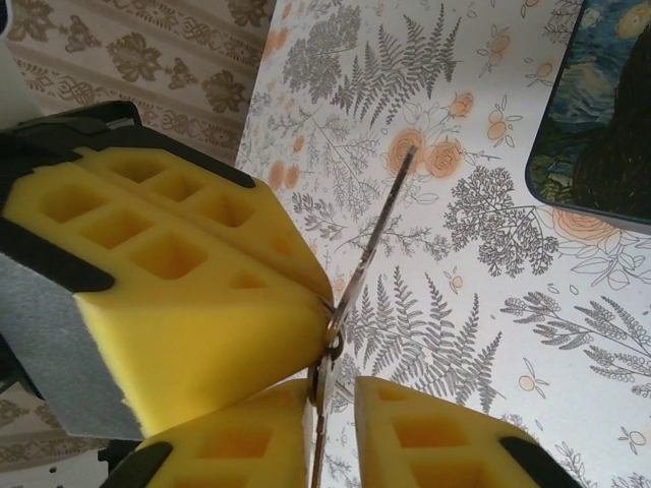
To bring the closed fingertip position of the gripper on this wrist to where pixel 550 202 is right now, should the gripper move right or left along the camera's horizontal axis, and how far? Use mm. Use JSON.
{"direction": "right", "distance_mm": 84}

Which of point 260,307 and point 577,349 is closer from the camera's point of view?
point 260,307

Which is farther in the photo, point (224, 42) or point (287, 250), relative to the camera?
point (224, 42)

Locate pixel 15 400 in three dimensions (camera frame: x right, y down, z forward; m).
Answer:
(-0.478, 0.239, 0.600)

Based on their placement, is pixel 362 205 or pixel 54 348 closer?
pixel 54 348

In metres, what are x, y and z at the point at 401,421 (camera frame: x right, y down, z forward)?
(0.013, 0.032, 0.070)

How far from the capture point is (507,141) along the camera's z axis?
25.1 centimetres

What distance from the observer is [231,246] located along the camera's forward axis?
0.076m

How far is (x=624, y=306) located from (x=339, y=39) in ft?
1.209

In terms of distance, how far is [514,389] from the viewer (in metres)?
0.225

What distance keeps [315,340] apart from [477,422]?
0.032m

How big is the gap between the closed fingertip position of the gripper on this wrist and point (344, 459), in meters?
0.274

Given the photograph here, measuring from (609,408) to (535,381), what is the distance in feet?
0.116

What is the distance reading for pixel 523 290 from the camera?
229 millimetres

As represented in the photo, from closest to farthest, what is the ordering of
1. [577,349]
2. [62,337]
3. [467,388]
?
[62,337], [577,349], [467,388]

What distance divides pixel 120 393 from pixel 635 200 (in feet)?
0.508

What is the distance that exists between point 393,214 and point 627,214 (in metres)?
0.199

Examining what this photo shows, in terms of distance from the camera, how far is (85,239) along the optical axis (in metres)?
0.067

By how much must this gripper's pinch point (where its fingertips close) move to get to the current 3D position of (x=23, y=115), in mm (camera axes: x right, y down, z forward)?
(-84, -70, 13)

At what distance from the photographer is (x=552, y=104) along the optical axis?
0.154 metres

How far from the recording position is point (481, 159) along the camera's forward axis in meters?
0.264

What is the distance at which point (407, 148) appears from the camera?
321mm

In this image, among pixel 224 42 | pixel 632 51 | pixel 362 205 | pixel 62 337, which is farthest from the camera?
pixel 224 42

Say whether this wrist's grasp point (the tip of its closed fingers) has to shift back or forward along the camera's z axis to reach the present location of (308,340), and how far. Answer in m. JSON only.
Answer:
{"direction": "back", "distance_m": 0.020}

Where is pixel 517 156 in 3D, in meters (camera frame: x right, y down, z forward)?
(0.116, -0.054, 0.244)

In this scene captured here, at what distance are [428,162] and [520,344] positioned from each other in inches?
5.70

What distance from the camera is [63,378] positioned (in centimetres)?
7.5
